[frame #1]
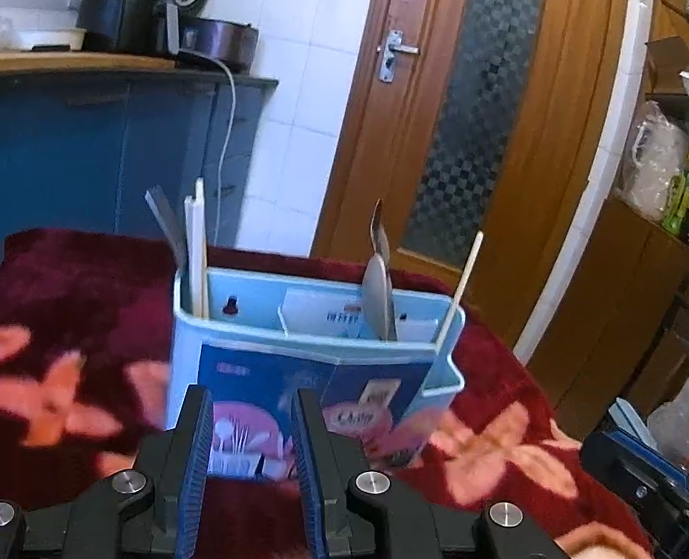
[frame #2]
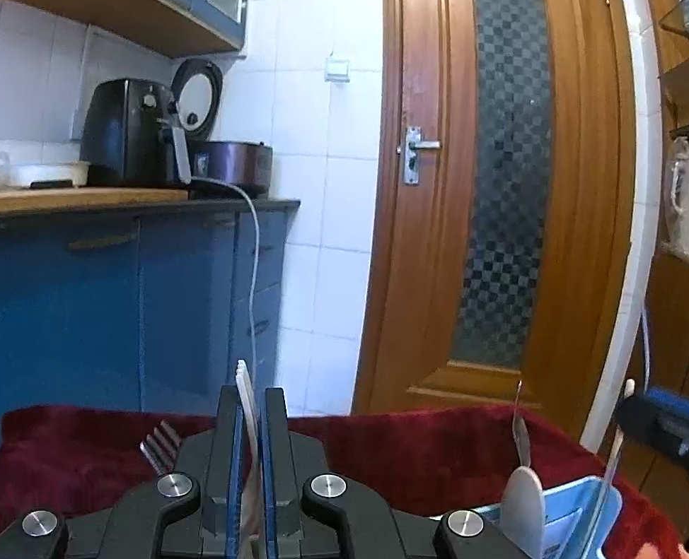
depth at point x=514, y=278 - 1.324 m
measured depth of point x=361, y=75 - 1.314 m
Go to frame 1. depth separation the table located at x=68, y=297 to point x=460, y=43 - 0.896 m
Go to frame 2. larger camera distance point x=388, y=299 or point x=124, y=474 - point x=388, y=299
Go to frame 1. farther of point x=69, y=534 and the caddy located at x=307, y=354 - the caddy located at x=307, y=354
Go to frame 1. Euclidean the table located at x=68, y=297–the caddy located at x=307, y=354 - 0.276 m
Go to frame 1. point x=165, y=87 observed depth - 0.813 m
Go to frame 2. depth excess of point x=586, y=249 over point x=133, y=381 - 0.540 m
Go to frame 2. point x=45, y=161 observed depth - 0.942 m
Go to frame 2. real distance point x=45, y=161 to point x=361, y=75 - 0.997 m
